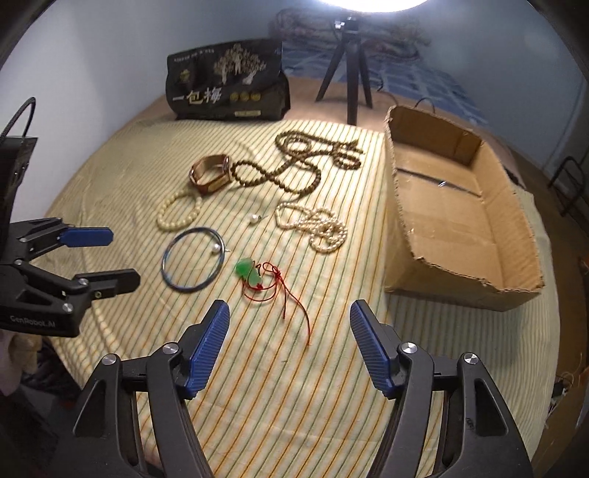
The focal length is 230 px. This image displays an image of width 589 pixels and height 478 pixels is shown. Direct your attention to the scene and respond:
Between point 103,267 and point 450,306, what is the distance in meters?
0.382

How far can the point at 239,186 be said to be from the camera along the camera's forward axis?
256 mm

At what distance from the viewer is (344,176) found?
258mm

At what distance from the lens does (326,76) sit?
1.120 feet

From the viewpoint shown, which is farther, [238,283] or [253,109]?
[253,109]

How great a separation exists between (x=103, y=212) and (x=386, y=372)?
0.378m

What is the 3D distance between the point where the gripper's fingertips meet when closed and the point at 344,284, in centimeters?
7.5

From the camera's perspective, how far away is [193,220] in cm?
23.4

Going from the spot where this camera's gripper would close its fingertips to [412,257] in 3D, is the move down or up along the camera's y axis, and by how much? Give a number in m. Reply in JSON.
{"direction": "up", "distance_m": 0.028}

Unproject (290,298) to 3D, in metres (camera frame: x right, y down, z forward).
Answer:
(0.000, 0.045, 0.185)

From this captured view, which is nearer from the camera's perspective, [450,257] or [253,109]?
[450,257]

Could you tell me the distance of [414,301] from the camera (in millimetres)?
176

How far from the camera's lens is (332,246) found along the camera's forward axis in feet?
0.673

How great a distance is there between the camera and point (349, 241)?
8.30 inches

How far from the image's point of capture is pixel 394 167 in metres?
0.173

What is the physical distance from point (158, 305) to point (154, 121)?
0.432 metres

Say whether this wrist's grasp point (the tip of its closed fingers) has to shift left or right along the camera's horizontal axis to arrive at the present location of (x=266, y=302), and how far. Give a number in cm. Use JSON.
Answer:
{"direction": "left", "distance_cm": 2.1}

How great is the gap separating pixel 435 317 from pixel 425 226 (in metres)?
0.097

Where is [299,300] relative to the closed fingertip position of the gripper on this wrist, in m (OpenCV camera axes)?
(0.007, 0.010, 0.054)

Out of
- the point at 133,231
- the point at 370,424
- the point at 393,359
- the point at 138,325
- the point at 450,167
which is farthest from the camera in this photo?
the point at 450,167

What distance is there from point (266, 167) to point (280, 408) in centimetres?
26.0

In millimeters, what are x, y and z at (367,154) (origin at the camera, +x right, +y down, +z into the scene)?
(106, -123, 281)

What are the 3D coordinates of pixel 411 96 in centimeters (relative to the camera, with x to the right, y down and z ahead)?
(34.4, -42.0, 47.2)

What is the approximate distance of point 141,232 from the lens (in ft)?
0.755

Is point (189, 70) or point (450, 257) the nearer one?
point (450, 257)

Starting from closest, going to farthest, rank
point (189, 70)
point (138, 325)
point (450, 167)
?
point (138, 325) < point (450, 167) < point (189, 70)

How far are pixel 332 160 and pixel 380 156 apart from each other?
0.230ft
